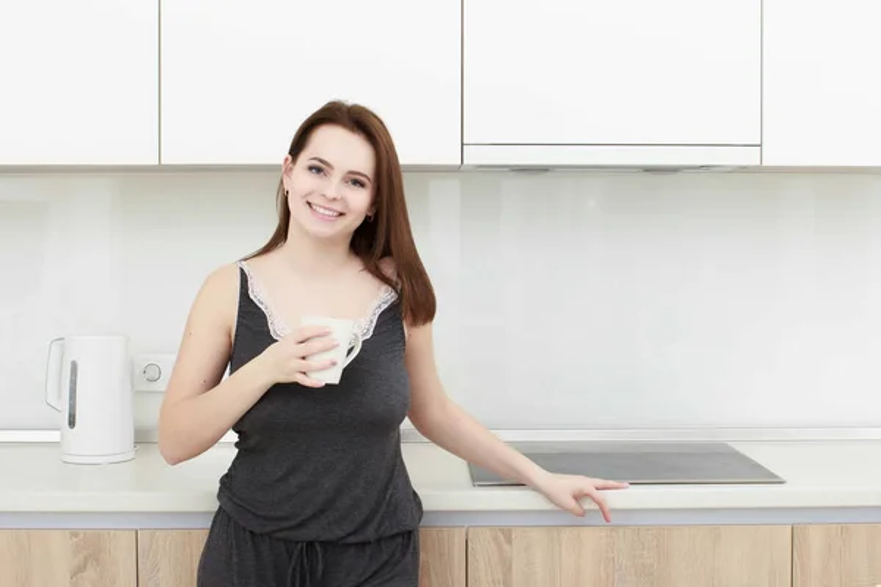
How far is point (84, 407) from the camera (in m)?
2.084
